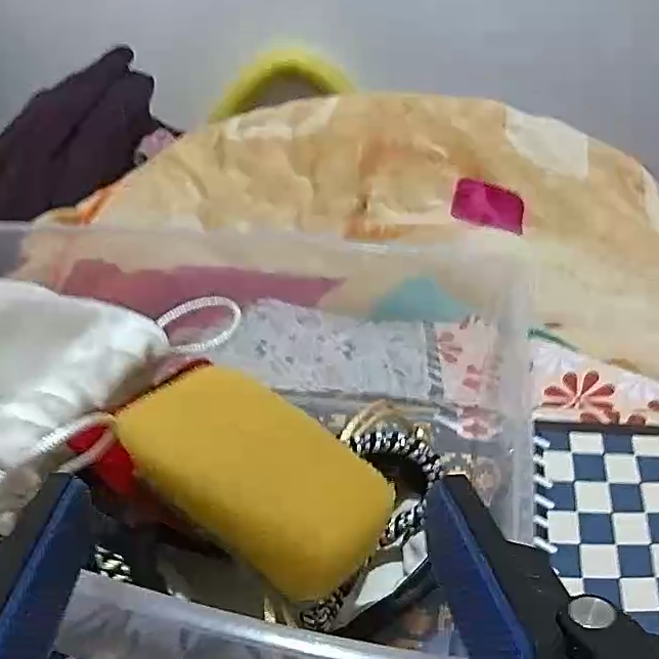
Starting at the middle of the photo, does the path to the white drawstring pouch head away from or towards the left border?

Towards.

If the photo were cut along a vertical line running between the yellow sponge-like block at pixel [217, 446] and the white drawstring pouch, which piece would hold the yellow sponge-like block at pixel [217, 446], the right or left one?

Right.

